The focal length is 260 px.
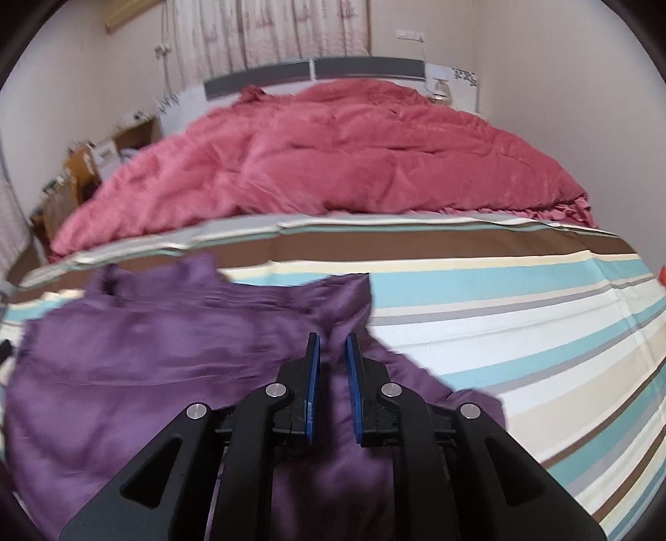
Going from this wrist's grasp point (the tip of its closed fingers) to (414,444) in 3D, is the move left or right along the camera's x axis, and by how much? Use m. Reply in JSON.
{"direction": "right", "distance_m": 0.019}

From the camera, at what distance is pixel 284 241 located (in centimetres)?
27.4

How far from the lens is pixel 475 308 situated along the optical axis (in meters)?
0.203

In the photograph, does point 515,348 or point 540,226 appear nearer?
point 515,348

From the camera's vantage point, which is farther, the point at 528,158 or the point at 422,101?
the point at 422,101

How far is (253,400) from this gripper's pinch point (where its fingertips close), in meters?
0.065

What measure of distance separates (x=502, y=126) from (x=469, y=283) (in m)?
2.092

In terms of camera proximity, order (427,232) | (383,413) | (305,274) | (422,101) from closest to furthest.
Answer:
(383,413)
(305,274)
(427,232)
(422,101)

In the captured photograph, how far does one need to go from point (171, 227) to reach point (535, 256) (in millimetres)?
594

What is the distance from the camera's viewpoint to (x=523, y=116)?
1132 mm

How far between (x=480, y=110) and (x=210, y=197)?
94.69 inches

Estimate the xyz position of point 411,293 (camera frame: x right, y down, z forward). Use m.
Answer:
(0.070, 0.013, 0.219)

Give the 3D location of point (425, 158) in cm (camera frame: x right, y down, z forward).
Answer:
(21.7, -28.3, 52.7)

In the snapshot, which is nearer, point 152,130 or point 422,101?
point 422,101

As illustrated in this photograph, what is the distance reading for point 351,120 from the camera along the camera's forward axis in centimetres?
67.2

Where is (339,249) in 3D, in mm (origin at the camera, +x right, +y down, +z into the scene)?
(6, -30, 262)

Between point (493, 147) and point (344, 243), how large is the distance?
0.696 m

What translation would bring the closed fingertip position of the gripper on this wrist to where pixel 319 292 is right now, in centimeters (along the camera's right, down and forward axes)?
(-1.1, -2.7, 5.3)

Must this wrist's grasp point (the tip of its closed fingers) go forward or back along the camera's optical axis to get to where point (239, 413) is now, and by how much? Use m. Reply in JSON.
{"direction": "back", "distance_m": 0.066}

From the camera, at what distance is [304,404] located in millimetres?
72

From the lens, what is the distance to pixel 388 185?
0.452 meters

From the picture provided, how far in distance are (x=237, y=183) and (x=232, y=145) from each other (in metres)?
0.247

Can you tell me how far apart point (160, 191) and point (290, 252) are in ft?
1.454

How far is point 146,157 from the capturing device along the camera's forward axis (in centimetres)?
67.4

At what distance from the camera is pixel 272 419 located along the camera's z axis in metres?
0.065

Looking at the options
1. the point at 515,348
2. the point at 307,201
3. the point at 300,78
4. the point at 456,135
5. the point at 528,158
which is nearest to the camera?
the point at 515,348

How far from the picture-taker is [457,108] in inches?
65.31
